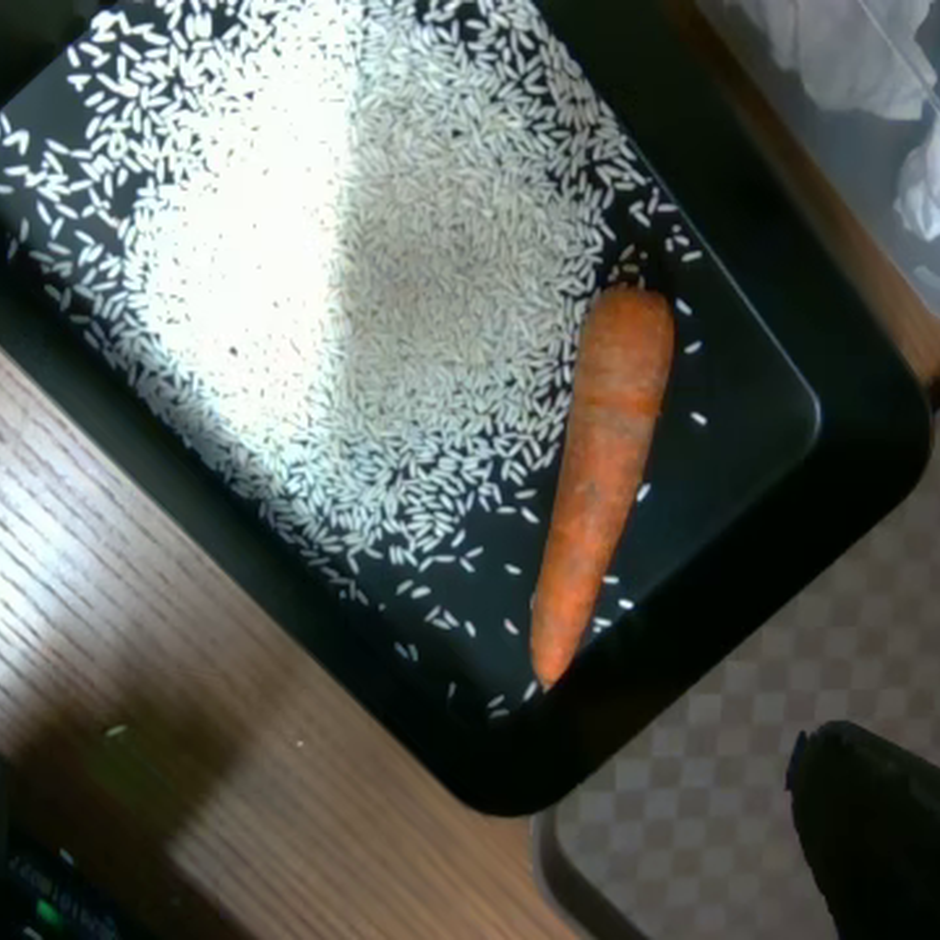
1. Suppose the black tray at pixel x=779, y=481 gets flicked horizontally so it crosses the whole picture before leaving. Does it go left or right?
left
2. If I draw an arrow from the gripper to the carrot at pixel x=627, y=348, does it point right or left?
right
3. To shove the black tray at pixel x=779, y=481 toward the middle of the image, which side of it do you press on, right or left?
right
